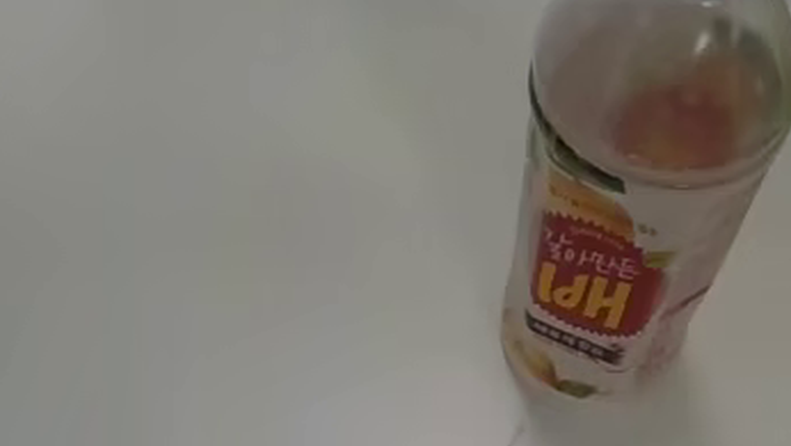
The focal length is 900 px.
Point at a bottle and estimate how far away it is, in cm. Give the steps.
Position in the image: (654, 99)
Edge pixels: (539, 39), (774, 156)
Size in pixels = √((774 − 539)² + (156 − 39)²) = 263 px
True size ≈ 6.3 cm
Depth = focal length × true size ÷ size in pixels = 900 × 6.3 ÷ 263 = 21.6 cm
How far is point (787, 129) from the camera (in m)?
0.212
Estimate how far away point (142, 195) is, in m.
0.361
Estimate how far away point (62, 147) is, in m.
0.370
